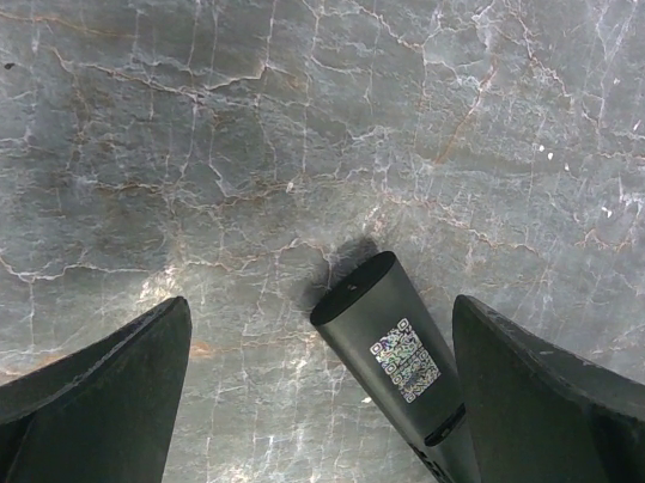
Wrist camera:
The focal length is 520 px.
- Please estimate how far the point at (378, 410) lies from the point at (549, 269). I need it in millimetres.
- 107 mm
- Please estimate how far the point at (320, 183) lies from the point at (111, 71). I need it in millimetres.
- 72 mm
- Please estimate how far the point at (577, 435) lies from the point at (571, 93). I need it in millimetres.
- 179 mm
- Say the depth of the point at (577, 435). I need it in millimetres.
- 75 mm
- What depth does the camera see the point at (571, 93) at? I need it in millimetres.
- 215 mm
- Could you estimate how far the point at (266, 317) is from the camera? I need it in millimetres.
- 186 mm
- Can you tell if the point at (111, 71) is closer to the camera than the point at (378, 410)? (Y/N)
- Y
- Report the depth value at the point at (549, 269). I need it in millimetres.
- 250 mm
